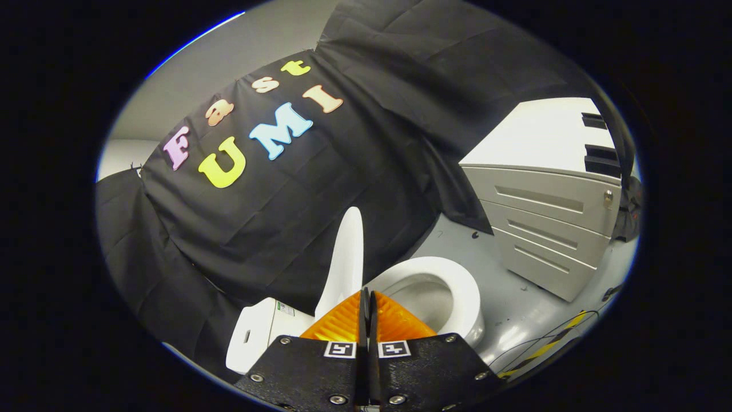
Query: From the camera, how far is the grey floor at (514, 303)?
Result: 46.7 centimetres
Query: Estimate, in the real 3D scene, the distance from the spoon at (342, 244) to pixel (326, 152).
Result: Not found
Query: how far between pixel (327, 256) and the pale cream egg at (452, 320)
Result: Not in this picture
